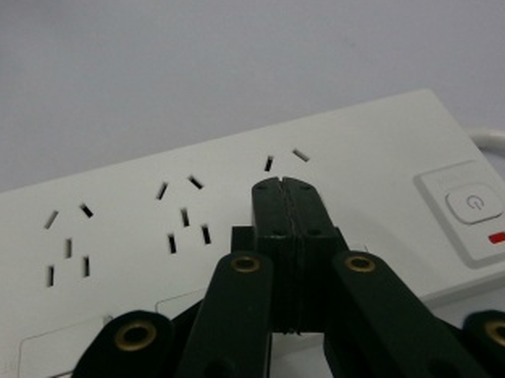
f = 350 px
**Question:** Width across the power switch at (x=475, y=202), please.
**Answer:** 1.7 centimeters.

